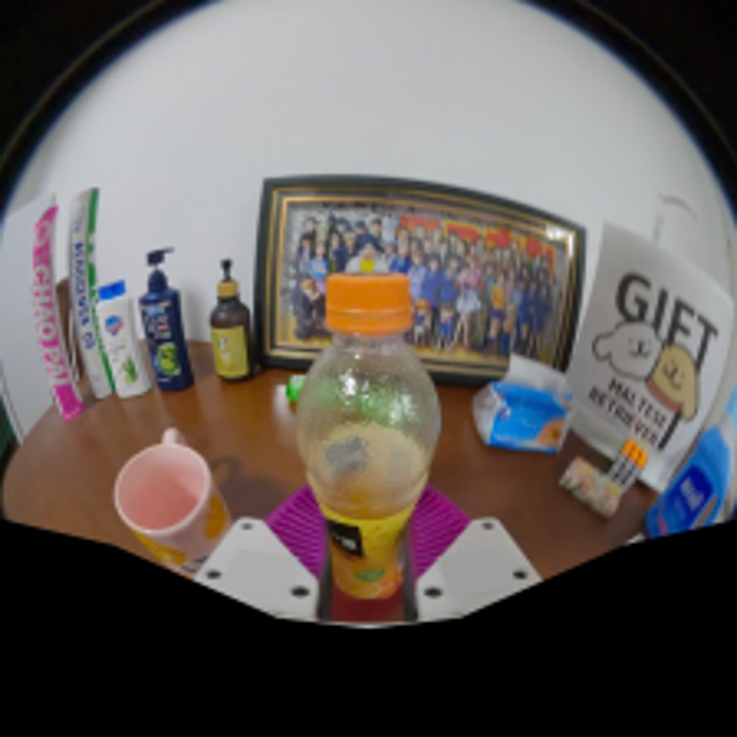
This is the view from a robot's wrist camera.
Which is nearer to the camera, would you say: the pink cup or point column 458, row 320? Don't guess: give 'unknown' if it isn't shown. Answer: The pink cup.
So how far away from us is the blue packet at column 521, row 409 in this picture? Don't guess: give 'unknown' if it isn't shown. Answer: 0.362 m.
